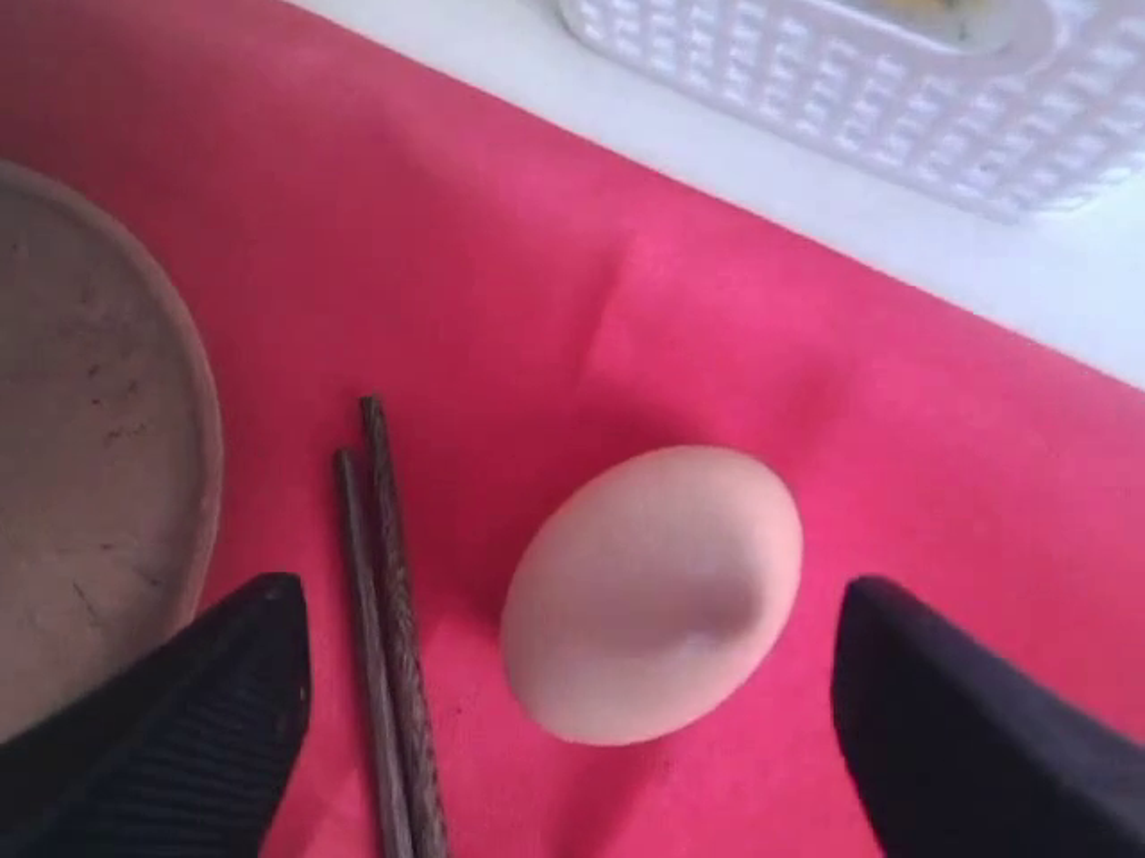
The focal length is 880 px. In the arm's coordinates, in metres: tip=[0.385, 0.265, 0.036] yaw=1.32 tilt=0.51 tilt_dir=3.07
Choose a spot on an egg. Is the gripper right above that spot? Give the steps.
Egg: pixel (653, 590)
Where the gripper would land: (575, 612)
Offset right in the image ~ 0.013 m
Offset up in the image ~ 0.003 m
Image right, in the arm's axes = (cos(yaw), sin(yaw)) = (cos(1.32), sin(1.32)) = (0.248, 0.969)
Image up, in the arm's axes = (-sin(yaw), cos(yaw)) = (-0.969, 0.248)
Move = offset right * image right + offset up * image up = 0.013 * (0.248, 0.969) + 0.003 * (-0.969, 0.248) = (0.000, 0.013) m
New position = tip + move = (0.385, 0.265) + (0.000, 0.013) = (0.385, 0.278) m
Length of the move = sqrt(0.000**2 + 0.013**2) = 0.013 m
Lined up (within 0.02 m)? 0.013 < 0.02, so yes
